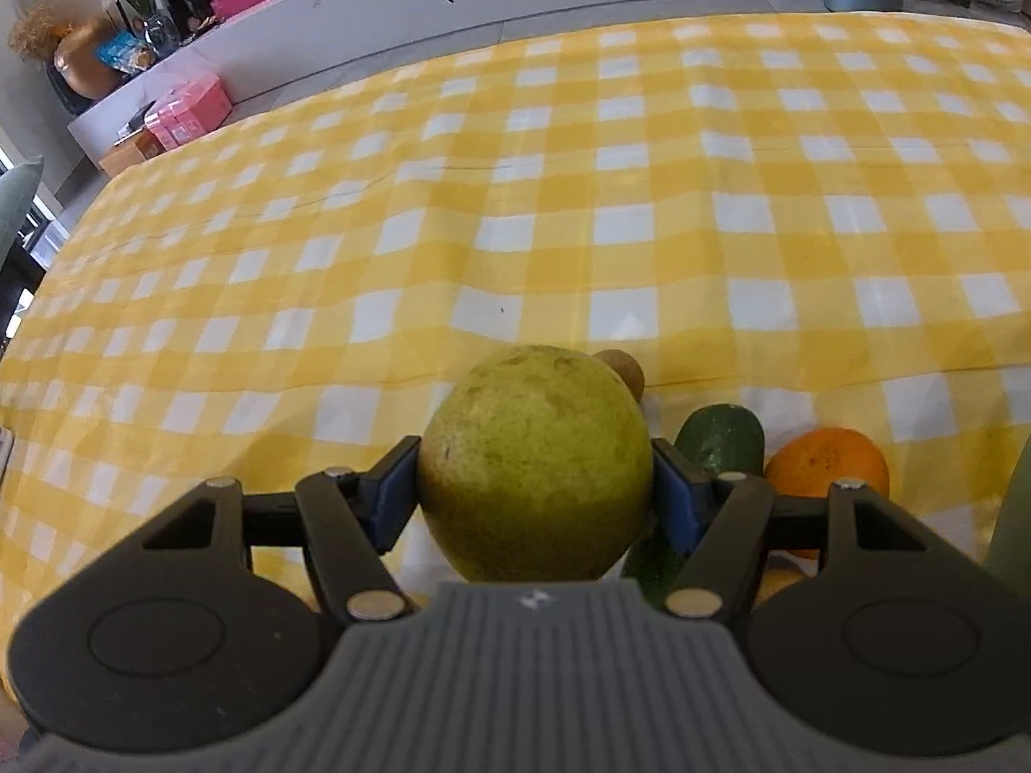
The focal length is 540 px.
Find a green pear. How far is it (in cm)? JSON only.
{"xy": [533, 463], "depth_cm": 10.6}
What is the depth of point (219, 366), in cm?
27.9
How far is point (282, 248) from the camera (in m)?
0.33
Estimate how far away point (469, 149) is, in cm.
33.8
